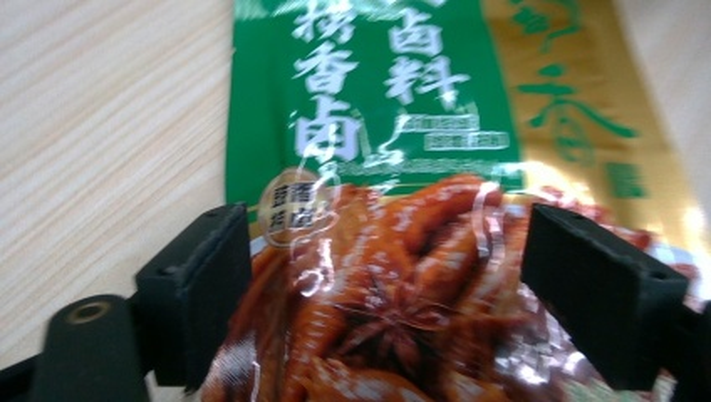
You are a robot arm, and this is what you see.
The Euclidean distance from the surface at column 153, row 248 to the surface at column 629, row 195 measures 166 mm.
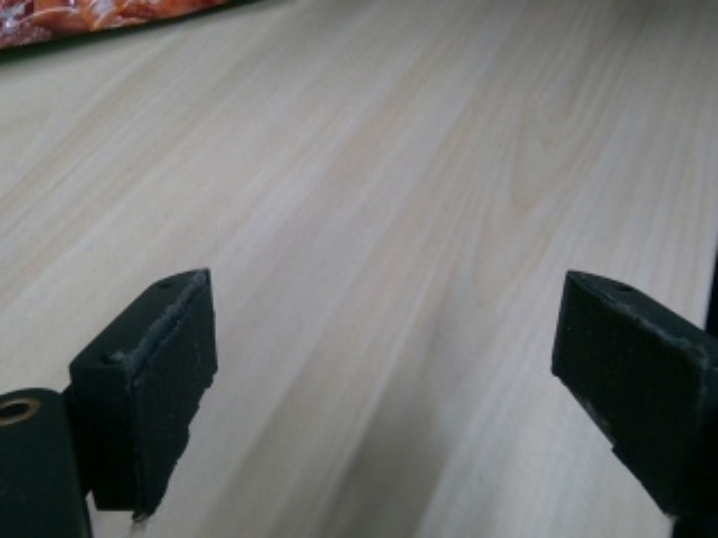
The Euclidean distance from the surface at column 48, row 104 to the surface at column 496, row 305 measures 175 mm.
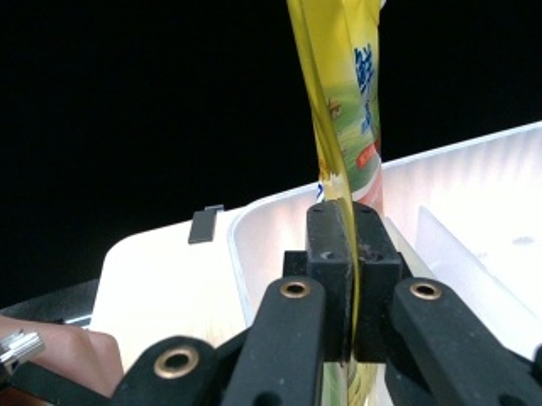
The Euclidean distance from the surface at column 16, row 87 to the surface at column 412, row 369 measures 836 mm.
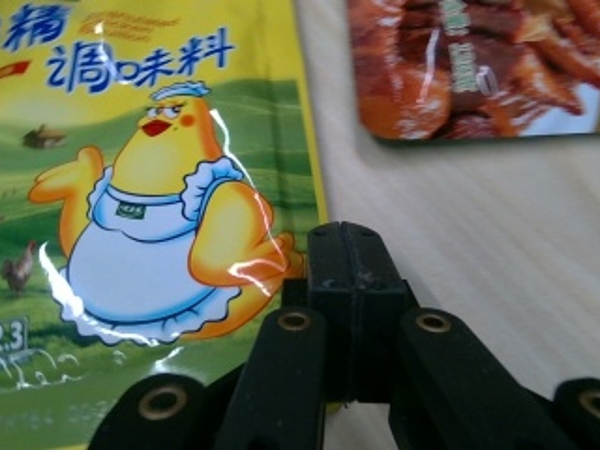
The Euclidean distance from the surface at column 274, row 120 to the surface at column 576, row 272 measures 97 mm.
